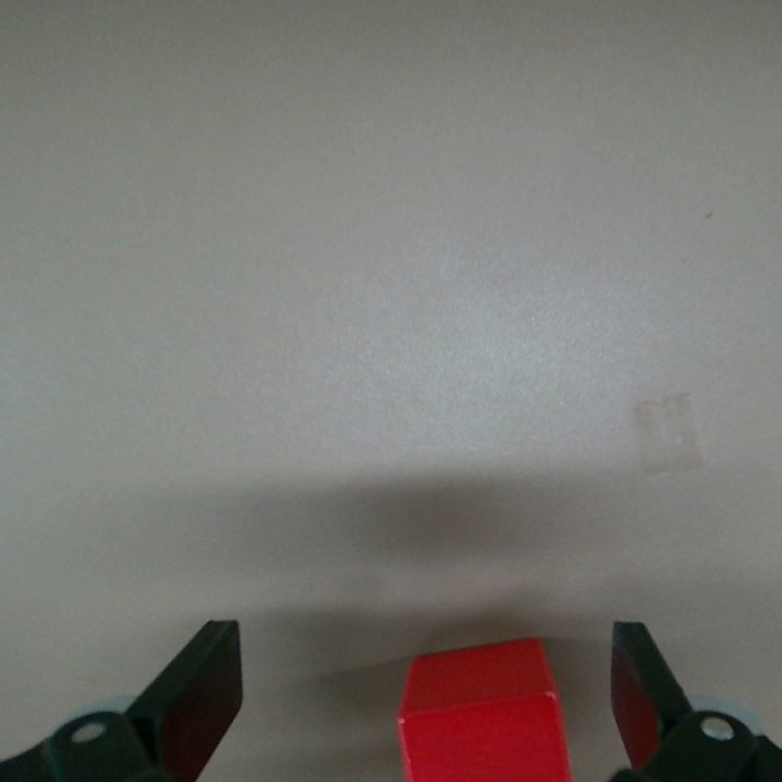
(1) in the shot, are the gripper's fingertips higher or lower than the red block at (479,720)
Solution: higher
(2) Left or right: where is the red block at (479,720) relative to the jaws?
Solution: right
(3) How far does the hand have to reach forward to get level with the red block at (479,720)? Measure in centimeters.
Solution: 2.6
